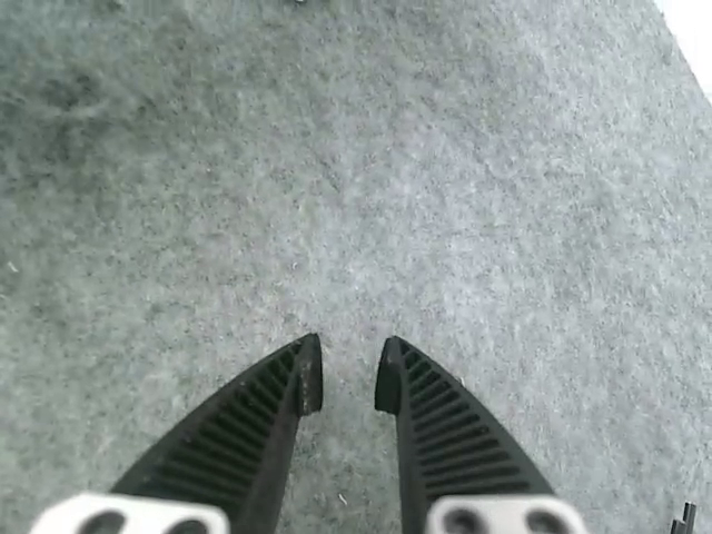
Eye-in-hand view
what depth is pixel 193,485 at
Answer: 8.0 centimeters
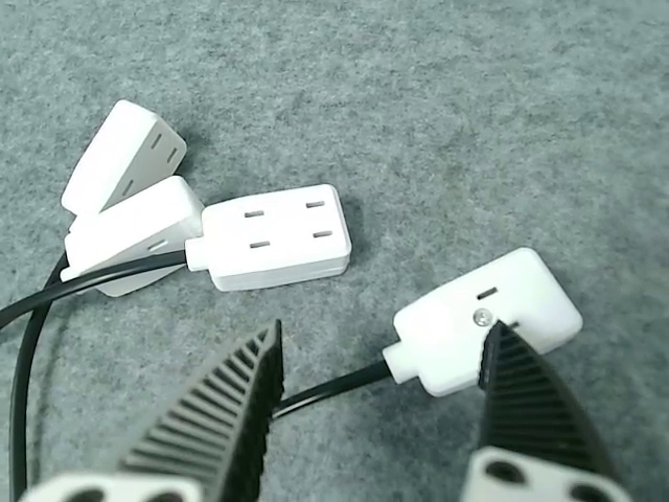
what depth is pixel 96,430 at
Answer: 17.4 centimeters
